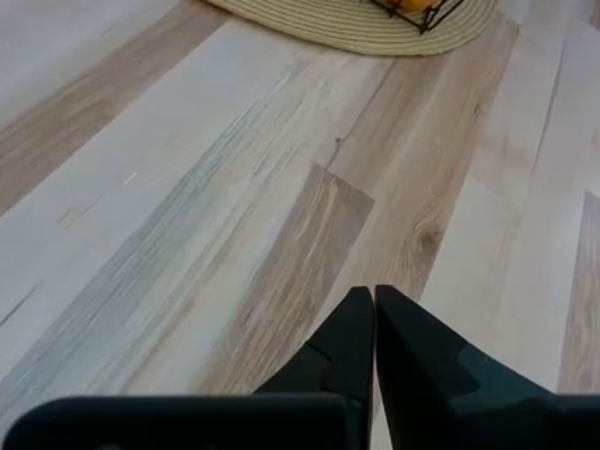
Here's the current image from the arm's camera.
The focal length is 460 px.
### Tell me whether the point at column 380, row 302 is closer to the camera than the point at column 338, row 215. Return a boolean.
true

### is the point at column 352, row 366 nearer to camera compared to the point at column 450, row 139
Return a boolean.
true

### What's the distance to the point at column 265, row 49 from the camera position? [mm]
278 millimetres

### what's the real distance the point at column 352, row 366 to the point at column 338, row 215
[mm]
175 millimetres

### I'd like the distance from the camera to the point at column 105, row 11. [mm]
254 millimetres

### depth of the point at column 216, row 27
[mm]
274 millimetres

